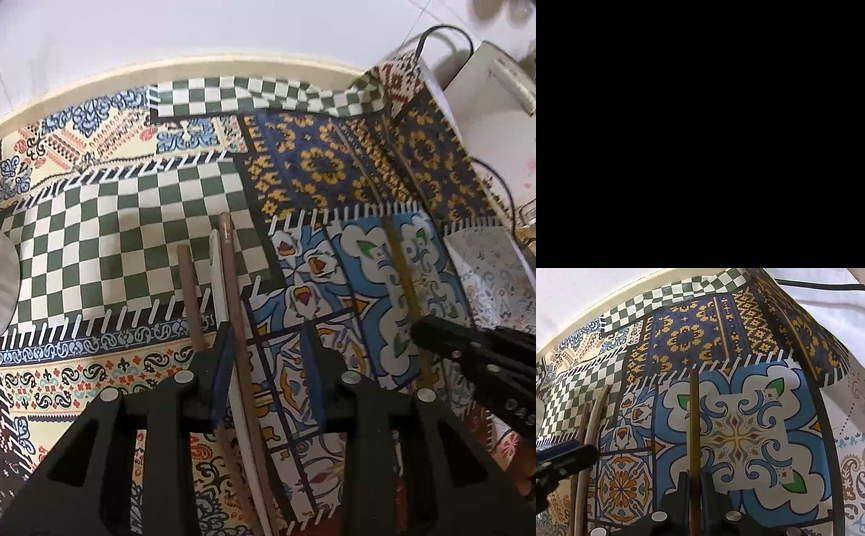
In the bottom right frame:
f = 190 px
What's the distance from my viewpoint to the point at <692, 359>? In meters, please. 0.184
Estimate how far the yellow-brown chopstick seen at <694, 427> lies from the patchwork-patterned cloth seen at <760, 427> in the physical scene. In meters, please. 0.048
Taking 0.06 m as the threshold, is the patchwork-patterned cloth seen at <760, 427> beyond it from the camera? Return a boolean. true
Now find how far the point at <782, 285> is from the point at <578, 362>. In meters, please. 0.301
